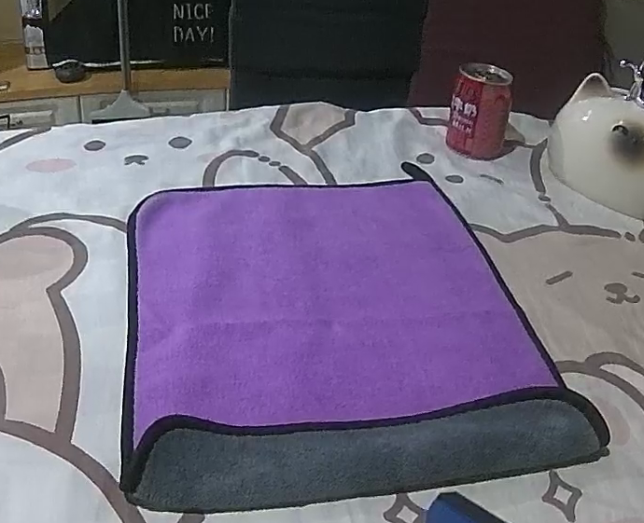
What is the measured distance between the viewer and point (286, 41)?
1305 mm

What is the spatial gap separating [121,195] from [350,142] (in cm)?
25.3

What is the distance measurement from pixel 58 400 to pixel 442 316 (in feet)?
0.908

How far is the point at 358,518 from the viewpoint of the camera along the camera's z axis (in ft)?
1.183

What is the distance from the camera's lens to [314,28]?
4.256 ft

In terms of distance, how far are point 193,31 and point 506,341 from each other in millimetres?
1924

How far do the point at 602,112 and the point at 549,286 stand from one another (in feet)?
0.757

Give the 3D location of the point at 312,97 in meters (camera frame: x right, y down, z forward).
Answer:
(-0.013, -0.331, 1.385)

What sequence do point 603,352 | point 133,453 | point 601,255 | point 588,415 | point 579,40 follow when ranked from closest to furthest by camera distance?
point 133,453 < point 588,415 < point 603,352 < point 601,255 < point 579,40

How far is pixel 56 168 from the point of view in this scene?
0.643 meters

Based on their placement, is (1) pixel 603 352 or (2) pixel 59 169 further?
(2) pixel 59 169

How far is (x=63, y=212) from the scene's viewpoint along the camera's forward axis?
0.578 meters

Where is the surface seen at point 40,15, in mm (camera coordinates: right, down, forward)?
(-892, -840, 2073)

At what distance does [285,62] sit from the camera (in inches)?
52.49

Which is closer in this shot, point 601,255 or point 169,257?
point 169,257

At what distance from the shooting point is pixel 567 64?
2.197 meters

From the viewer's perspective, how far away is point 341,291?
0.517m

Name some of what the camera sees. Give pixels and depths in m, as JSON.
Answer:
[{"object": "ceramic cat", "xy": [627, 160], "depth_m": 0.657}, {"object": "red can", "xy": [480, 111], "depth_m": 0.710}, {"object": "towel", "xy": [319, 300], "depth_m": 0.505}]
